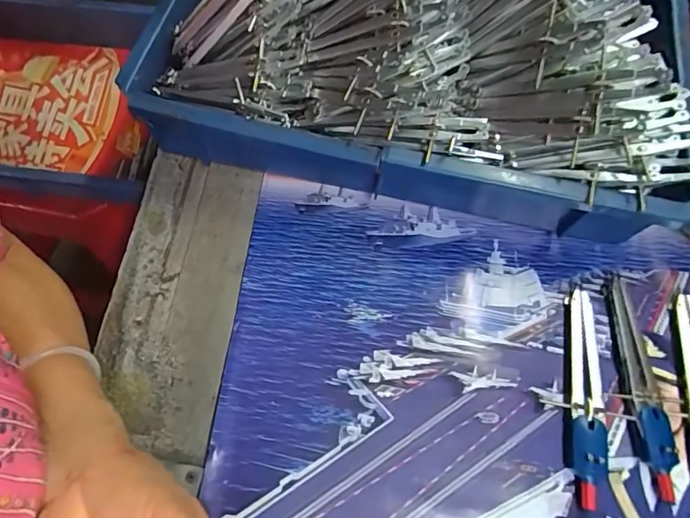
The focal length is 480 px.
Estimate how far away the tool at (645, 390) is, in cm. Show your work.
Edges: (604, 281), (675, 502)
Physical size parallel to the image plane ≈ 16.0 cm
Size in pixels = √((675 − 604)² + (502 − 281)²) = 232 px
Distance = focal length × physical size ÷ size in pixels = 480 × 16.0 ÷ 232 = 33.1 cm
